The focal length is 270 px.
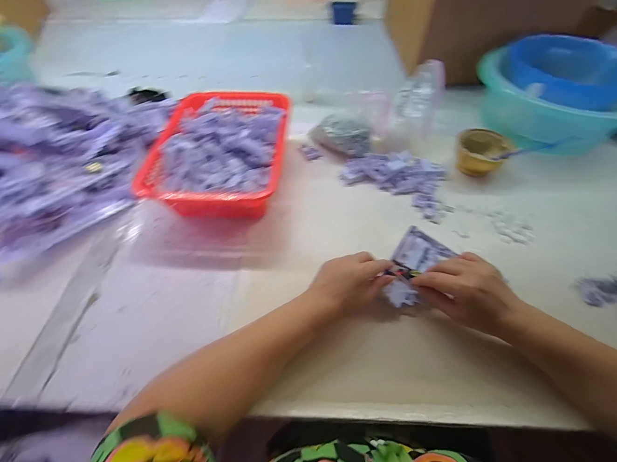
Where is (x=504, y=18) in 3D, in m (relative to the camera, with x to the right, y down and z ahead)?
(0.623, -0.673, 0.871)

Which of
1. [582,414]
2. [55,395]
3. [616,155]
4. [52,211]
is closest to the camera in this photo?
[582,414]

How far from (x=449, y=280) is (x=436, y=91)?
1.557ft

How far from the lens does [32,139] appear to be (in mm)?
481

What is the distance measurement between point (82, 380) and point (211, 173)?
337 millimetres

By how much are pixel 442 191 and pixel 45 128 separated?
74.0 centimetres

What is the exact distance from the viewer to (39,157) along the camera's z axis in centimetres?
48.3

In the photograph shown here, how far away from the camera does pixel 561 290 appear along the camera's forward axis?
0.408 metres

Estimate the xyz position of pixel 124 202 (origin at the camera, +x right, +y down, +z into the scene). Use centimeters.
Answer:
(-34.3, -5.3, 51.1)

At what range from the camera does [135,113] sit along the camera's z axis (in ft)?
1.943

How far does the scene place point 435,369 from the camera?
0.353 meters

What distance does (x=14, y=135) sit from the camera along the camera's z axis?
471mm

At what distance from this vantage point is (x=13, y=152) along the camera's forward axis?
1.570 ft

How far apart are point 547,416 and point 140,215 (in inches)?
25.63

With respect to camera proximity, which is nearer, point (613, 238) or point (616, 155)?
point (613, 238)

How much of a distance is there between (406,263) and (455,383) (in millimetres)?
162

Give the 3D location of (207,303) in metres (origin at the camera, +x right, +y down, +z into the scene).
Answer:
(-0.150, 0.107, 0.406)

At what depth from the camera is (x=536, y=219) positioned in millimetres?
503

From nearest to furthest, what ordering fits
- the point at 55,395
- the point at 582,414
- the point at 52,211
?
1. the point at 582,414
2. the point at 55,395
3. the point at 52,211

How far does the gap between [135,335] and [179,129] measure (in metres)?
0.368

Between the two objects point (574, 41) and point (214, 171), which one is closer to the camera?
point (214, 171)

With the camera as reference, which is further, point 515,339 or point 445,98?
point 445,98

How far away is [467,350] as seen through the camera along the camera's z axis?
358mm
